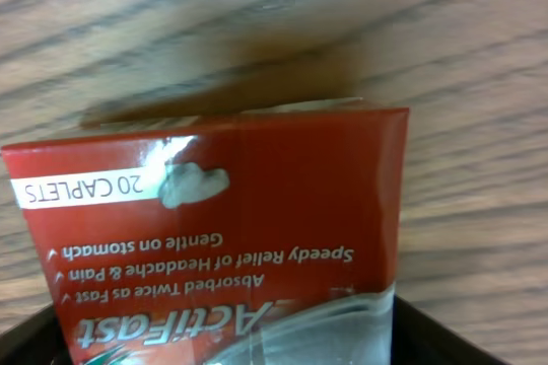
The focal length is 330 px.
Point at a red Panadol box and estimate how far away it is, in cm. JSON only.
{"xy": [213, 219], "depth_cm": 6.0}
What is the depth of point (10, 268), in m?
0.103
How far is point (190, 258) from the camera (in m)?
0.062
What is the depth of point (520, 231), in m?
0.090
